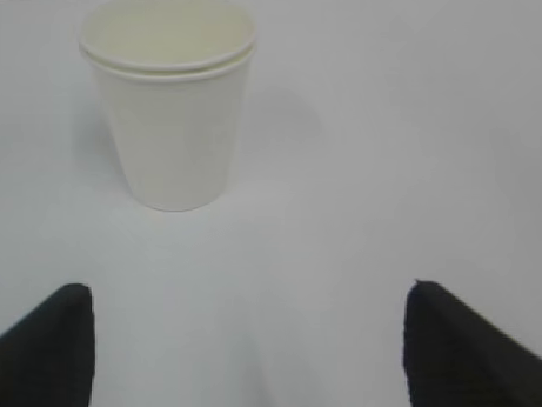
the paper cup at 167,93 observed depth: 221 mm
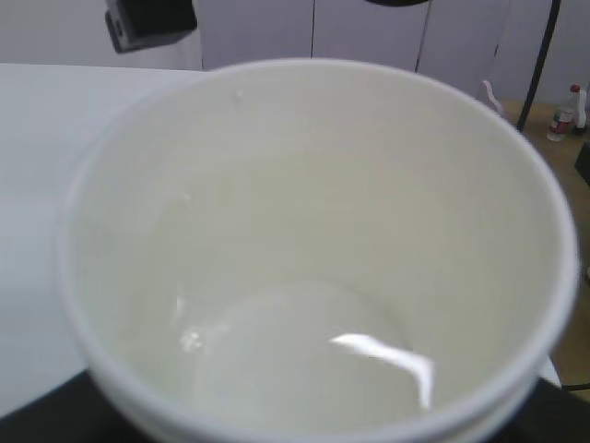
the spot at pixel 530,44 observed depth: 1334 mm
